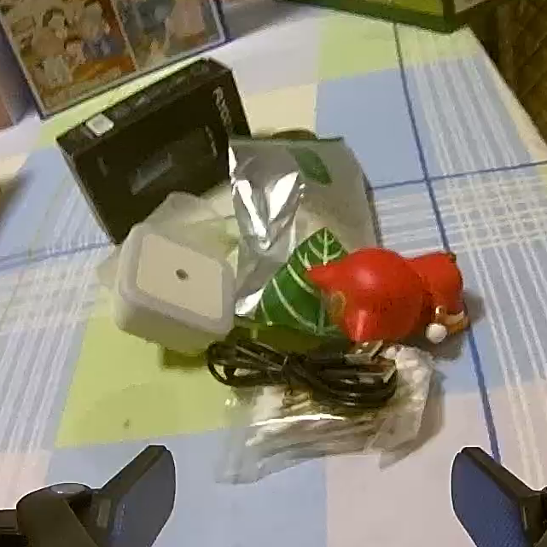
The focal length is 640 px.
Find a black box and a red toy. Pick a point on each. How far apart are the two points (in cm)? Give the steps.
Black box: pixel (159, 141), depth ≈ 41.4 cm
Red toy: pixel (381, 295), depth ≈ 28.4 cm
Gap in the image plane ≈ 17.2 cm
Depth gap = 41.4 - 28.4 = 13.0 cm
Distance = √(gap in the image plane² + depth gap²) = √(17.2² + 13.0²) = 21.6 cm
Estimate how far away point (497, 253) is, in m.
0.353
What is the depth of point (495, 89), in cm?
48.0
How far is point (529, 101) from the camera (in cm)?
76.5
